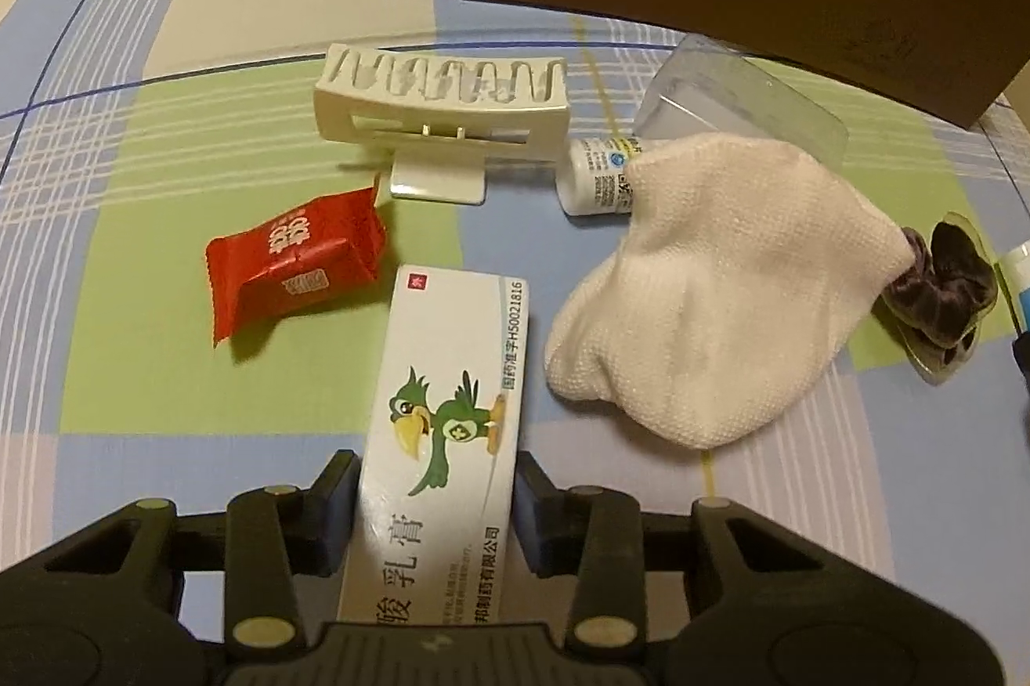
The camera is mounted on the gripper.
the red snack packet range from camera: 17cm
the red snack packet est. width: 3cm
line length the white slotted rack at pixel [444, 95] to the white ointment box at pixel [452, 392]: 10cm
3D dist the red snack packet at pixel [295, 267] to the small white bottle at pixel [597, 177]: 10cm
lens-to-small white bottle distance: 19cm
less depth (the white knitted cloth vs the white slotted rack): The white knitted cloth
